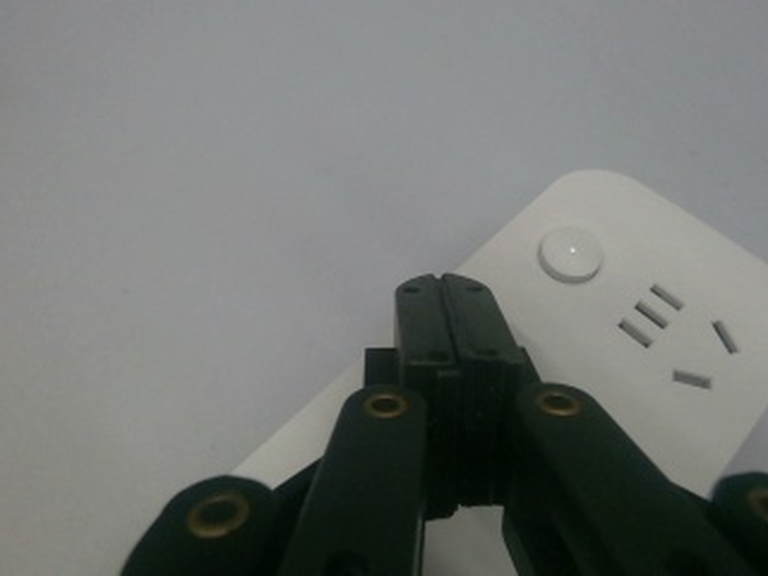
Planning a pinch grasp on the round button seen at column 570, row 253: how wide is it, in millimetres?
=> 15 millimetres
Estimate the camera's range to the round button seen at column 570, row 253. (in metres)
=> 0.122 metres
